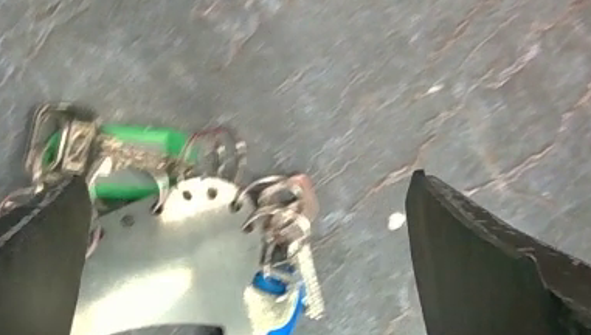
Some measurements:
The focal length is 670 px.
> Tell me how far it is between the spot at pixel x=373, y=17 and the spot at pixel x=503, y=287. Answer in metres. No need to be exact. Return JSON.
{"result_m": 0.17}
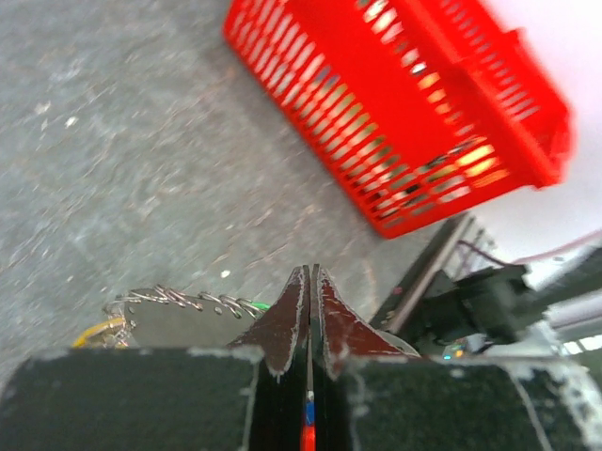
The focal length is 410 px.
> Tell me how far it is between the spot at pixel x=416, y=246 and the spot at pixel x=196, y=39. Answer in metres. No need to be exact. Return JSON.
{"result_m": 0.43}
